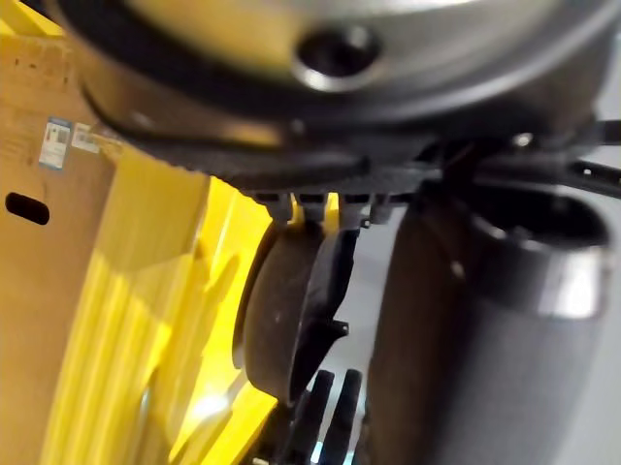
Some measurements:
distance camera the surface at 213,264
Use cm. About 13.1 cm.
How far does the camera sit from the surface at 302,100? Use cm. About 4.2 cm.
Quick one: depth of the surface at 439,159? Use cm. About 5.2 cm.
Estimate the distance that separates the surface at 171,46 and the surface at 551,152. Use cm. About 6.4 cm.
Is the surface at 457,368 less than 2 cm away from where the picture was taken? No.
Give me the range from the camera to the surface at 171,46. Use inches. About 1.6 in.
